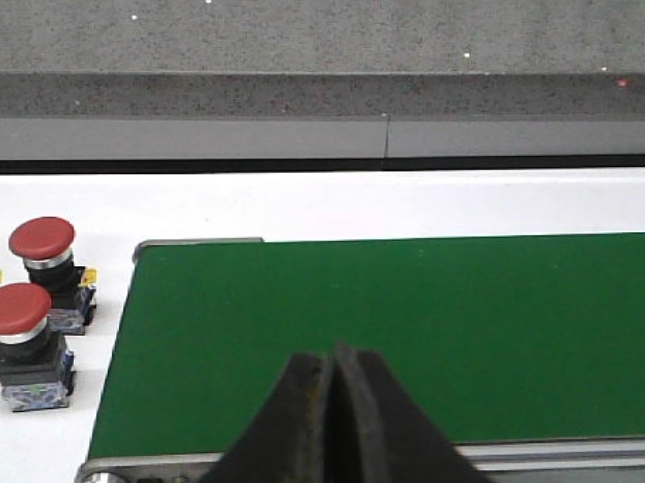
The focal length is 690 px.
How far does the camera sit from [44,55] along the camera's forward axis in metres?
0.58

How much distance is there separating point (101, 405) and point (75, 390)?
101mm

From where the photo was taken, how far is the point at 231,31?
617 mm

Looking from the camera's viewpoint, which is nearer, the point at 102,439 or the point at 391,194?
the point at 102,439

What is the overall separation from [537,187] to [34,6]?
49.1cm

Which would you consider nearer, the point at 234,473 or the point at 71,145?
the point at 234,473

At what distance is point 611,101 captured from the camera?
0.57m

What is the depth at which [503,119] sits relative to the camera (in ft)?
1.93

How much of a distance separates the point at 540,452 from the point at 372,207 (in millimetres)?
289

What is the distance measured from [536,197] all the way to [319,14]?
0.26m

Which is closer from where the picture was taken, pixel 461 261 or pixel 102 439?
pixel 102 439

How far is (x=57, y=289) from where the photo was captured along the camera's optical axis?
1.461 feet

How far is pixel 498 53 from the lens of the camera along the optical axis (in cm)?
58.2

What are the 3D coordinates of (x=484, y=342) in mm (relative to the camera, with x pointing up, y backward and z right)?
(-54, -373, 87)

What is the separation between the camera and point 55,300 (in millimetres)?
449

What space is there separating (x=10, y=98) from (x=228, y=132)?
0.18 meters

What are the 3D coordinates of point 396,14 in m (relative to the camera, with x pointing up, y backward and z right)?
(0.212, -0.649, 0.069)

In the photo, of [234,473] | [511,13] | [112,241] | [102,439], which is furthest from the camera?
[511,13]

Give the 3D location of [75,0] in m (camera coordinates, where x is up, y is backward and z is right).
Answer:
(0.231, -0.672, -0.236)

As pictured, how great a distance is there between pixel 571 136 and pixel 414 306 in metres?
0.30

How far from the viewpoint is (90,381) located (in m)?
0.44

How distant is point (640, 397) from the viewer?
1.131 ft

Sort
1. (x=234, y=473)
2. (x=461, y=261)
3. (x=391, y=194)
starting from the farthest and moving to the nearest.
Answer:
1. (x=391, y=194)
2. (x=461, y=261)
3. (x=234, y=473)
